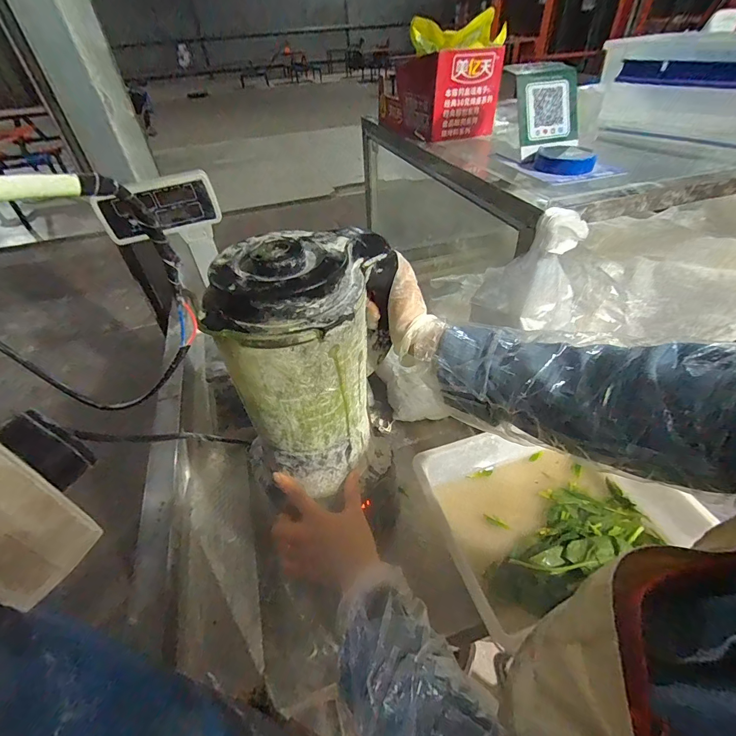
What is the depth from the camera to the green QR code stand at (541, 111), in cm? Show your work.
Opposite edges: (522, 64), (522, 160)
Real size across the line of sight: about 14.5 cm
Size in the image = 160 - 64 = 96 px
Focal length: about 370 px
Distance = focal length * real size / size in the image = 370 * 14.5 / 96 = 55.9 cm
